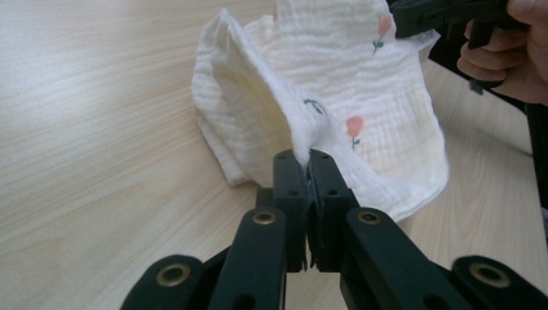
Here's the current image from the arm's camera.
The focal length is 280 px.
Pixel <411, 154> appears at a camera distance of 7.2 in.
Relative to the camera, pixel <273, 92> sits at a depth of 5.3 in.
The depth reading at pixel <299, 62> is 8.2 in.
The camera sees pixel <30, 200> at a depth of 5.6 in.
